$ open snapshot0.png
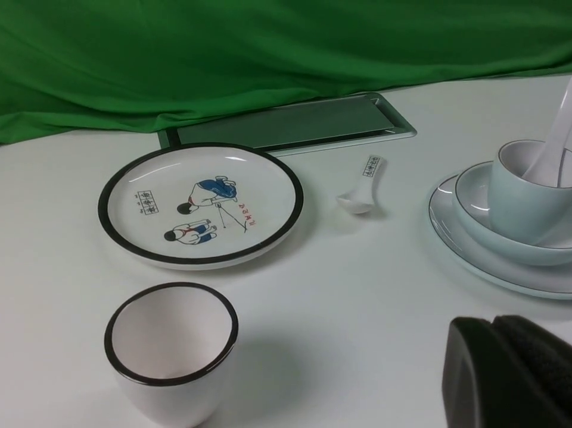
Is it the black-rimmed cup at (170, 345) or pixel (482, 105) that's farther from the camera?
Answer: That's pixel (482, 105).
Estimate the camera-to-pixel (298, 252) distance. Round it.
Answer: I'd say 0.49 m.
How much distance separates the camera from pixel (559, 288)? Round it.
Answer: Around 0.44 m.
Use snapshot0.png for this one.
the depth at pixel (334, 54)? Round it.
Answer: 0.69 m.
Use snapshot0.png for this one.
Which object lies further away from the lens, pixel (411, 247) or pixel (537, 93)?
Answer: Farther: pixel (537, 93)
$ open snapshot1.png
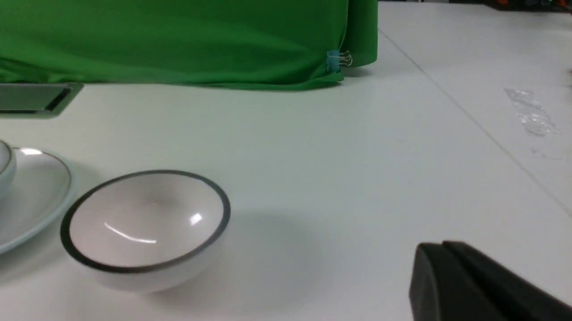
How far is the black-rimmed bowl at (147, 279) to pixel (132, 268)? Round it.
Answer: Best guess: 0.01 m.
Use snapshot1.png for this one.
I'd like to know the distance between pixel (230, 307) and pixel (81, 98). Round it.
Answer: Roughly 0.43 m in a straight line.
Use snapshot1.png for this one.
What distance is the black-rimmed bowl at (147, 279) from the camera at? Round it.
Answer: It's about 0.25 m away.
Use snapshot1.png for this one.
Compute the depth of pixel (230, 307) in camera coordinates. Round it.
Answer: About 0.29 m.
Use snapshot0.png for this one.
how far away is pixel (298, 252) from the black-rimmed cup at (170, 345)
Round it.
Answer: Looks like 0.16 m.
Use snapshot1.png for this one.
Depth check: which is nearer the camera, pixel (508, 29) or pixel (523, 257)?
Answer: Pixel (523, 257) is the nearer one.
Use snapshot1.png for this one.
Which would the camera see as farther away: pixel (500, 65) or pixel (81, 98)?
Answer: Pixel (500, 65) is the farther one.
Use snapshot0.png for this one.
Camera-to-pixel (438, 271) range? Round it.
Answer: It's about 0.47 m away.
